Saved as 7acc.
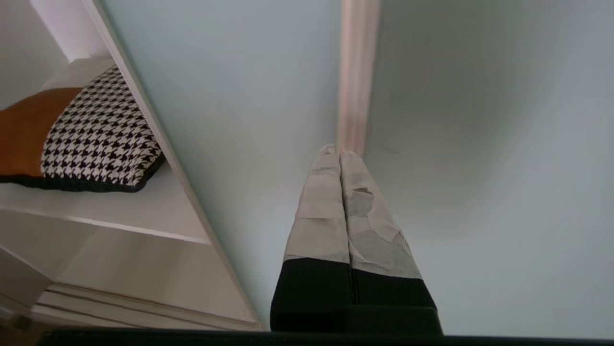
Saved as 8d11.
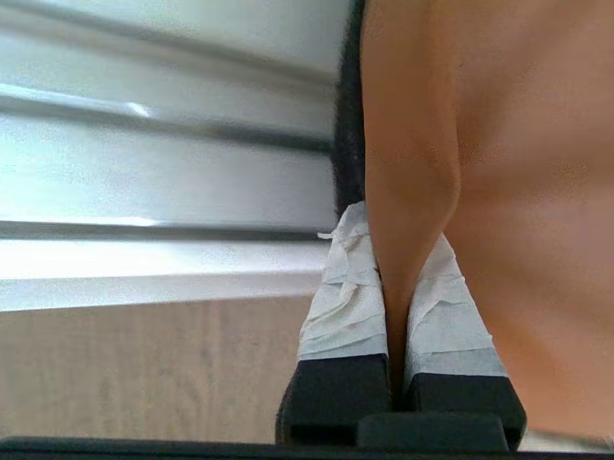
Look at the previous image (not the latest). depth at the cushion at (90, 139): 0.544 m.
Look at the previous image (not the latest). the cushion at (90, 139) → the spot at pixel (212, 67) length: 0.458 m.
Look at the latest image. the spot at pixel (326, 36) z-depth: 0.252 m.
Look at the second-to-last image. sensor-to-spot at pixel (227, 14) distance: 0.186 m.
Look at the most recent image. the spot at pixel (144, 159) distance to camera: 0.249 m.
